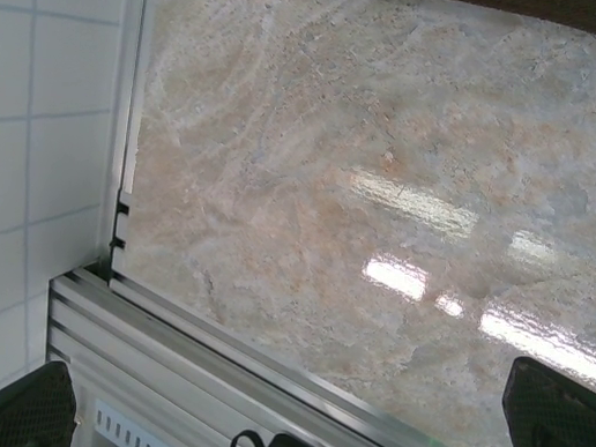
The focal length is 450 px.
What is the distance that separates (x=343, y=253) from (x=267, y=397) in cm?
13.1

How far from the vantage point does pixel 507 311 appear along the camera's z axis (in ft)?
0.738

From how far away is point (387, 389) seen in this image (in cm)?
26.4

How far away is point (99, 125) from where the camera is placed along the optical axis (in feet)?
1.123

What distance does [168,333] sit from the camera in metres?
0.342

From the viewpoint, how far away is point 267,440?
1.032 feet

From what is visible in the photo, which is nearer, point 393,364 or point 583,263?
point 583,263

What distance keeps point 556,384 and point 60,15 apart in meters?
0.320

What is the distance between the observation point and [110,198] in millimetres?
370

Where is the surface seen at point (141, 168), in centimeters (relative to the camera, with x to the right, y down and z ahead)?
(-10.3, -3.6, 29.4)

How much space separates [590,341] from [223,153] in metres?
0.211

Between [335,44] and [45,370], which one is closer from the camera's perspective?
[45,370]

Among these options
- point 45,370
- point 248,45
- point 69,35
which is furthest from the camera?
point 69,35

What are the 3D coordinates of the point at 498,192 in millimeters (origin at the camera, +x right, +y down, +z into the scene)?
(93, -14, 212)

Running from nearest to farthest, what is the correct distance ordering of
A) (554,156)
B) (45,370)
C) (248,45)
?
(45,370) → (554,156) → (248,45)

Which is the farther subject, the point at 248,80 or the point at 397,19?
the point at 248,80

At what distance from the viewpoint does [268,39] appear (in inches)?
9.32

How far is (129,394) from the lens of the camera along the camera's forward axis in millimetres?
363

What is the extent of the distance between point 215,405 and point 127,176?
178mm

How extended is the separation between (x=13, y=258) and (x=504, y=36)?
335mm

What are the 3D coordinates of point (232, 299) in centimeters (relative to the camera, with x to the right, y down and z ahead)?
(-4.3, 5.0, 29.3)

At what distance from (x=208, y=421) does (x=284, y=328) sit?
115 mm

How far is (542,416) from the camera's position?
0.270 ft
